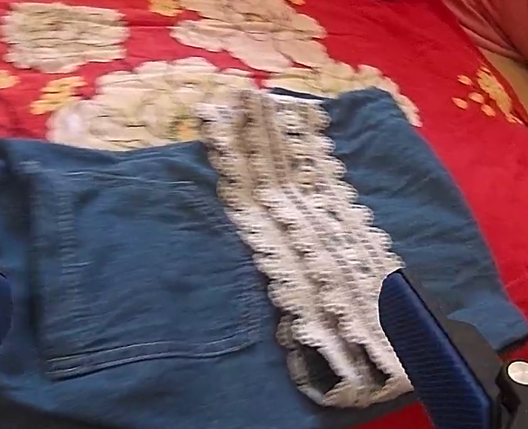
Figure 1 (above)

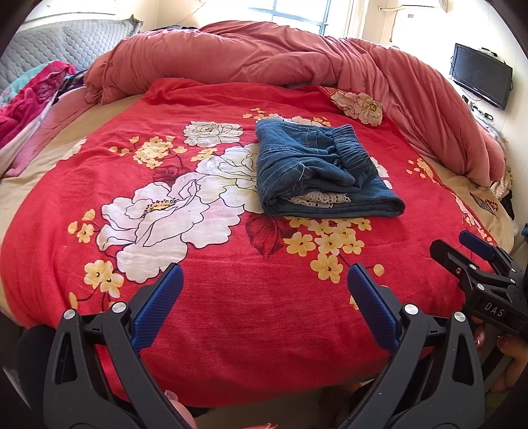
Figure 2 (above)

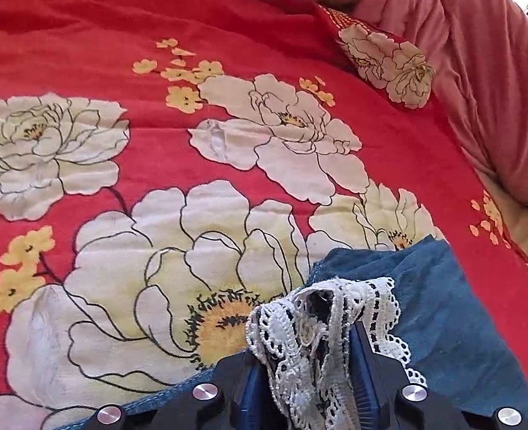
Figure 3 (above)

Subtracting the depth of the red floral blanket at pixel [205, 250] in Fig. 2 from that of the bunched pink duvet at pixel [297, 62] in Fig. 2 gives 13 inches.
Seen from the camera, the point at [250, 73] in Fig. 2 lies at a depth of 20 inches.
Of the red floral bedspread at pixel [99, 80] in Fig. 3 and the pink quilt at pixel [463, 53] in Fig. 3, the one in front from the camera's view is the red floral bedspread.
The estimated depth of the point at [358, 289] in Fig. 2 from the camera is 4 inches.
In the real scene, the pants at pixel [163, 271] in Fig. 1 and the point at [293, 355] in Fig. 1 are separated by 3 inches, point to point.
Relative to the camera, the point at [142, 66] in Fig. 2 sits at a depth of 18 inches.
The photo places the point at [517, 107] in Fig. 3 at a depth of 16 inches.
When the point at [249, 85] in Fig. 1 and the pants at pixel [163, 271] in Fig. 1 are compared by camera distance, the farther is the point at [249, 85] in Fig. 1.
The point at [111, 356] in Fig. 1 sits 6 inches from the camera.
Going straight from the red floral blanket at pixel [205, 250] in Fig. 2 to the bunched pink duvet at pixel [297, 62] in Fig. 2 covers 23 inches.
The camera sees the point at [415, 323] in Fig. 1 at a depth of 4 inches.
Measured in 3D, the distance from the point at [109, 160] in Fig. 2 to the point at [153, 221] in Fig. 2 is 7 inches.
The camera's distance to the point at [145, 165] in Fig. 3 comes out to 7 inches.
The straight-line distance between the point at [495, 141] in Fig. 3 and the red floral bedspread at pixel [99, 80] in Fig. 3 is 24 inches.
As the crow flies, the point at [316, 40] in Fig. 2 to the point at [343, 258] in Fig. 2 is 29 inches.
